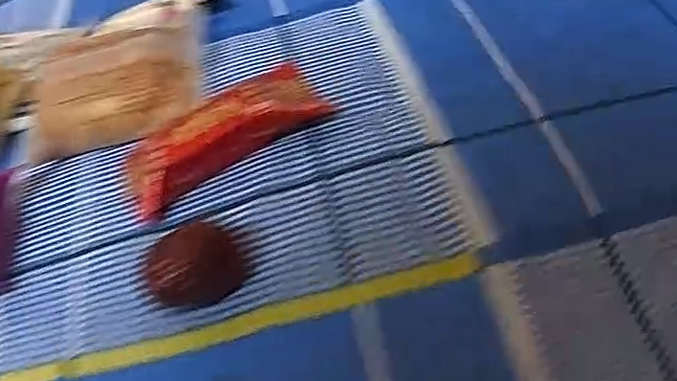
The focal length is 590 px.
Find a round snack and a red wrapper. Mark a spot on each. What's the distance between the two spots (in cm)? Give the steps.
Round snack: at (195, 264), depth ≈ 17.5 cm
Red wrapper: at (227, 145), depth ≈ 20.9 cm
Difference across the image ≈ 4.3 cm
Depth difference = 20.9 - 17.5 = 3.4 cm
Distance = √(difference across the image² + depth difference²) = √(4.3² + 3.4²) = 5.5 cm
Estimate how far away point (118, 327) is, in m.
0.19
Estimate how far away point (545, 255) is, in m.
0.16
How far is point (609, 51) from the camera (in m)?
0.20
